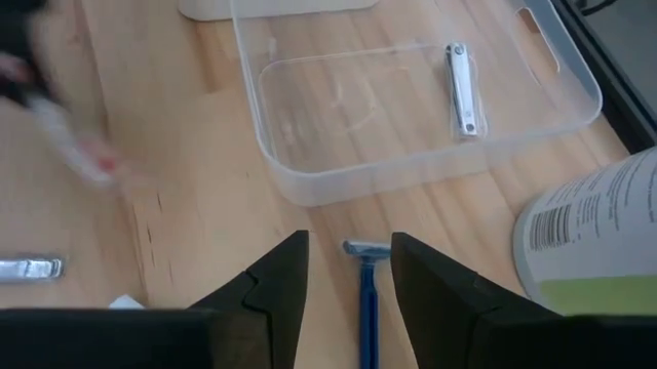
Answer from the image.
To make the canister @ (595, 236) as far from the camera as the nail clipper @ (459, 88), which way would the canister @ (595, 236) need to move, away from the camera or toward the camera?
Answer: away from the camera
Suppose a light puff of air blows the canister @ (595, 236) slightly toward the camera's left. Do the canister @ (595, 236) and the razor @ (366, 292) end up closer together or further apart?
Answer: closer together
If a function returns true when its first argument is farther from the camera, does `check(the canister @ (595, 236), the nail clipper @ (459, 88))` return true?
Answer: no
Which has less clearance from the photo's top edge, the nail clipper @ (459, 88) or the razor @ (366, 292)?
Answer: the nail clipper
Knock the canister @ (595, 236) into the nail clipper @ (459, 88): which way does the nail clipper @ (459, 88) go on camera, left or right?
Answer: left
